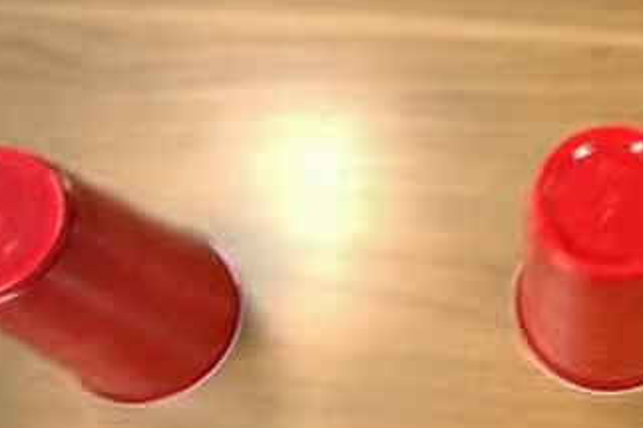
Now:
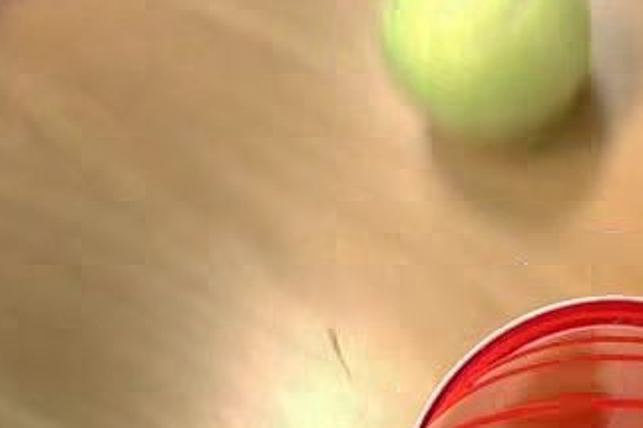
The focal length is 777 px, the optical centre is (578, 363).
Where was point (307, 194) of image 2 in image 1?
hidden
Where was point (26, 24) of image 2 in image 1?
out of view
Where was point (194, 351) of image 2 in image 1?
out of view
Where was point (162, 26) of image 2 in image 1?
out of view
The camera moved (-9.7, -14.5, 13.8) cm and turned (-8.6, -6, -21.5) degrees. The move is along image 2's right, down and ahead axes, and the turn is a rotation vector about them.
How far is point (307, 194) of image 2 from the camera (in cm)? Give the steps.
Match in image 1: hidden, so can't triangulate
Estimated depth ≈ 27.3 cm
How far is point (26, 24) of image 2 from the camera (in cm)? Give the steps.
Match in image 1: out of view, so can't triangulate
Estimated depth ≈ 28.6 cm
